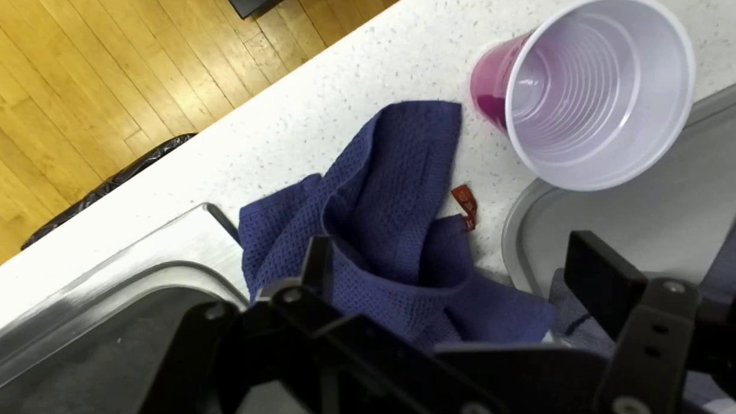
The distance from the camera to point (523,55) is 19.5 centimetres.
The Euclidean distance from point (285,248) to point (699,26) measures 33.9 centimetres.
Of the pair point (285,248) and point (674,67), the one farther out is point (285,248).
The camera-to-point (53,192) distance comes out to 119.9 centimetres.
